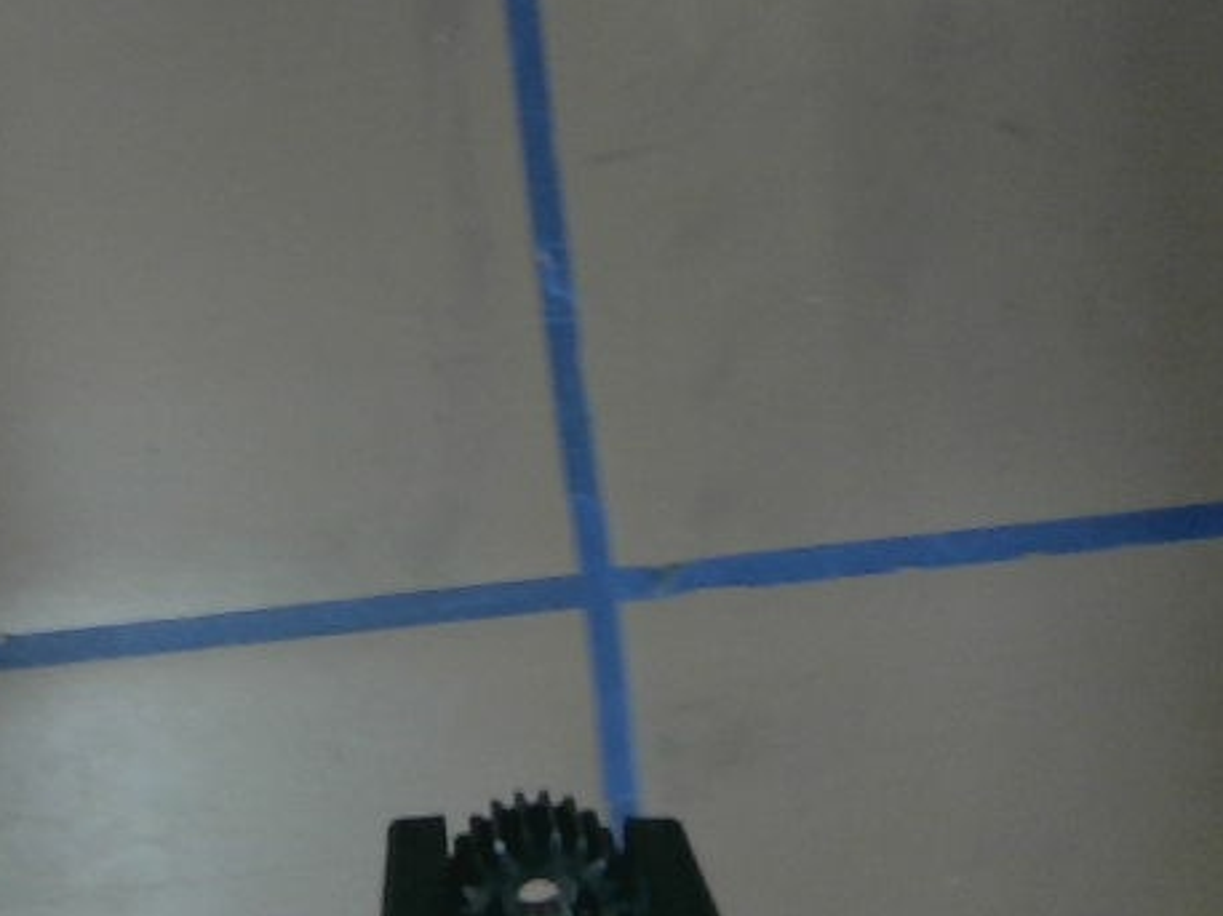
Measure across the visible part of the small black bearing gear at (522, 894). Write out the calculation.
Physical size ≈ 1.8 cm
Opposite edges: (455, 894), (618, 894)
Size in pixels = 618 - 455 = 163 px
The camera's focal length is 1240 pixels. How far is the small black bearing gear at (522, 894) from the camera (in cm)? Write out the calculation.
Depth = focal length × physical size / size in pixels = 1240 × 1.8 / 163 = 13.7 cm
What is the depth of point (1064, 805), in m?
0.336
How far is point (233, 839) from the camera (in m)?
0.347
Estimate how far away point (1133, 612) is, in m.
0.332
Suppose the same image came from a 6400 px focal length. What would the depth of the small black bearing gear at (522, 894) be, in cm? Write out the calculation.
Depth = focal length × physical size / size in pixels = 6400 × 1.8 / 163 = 70.7 cm
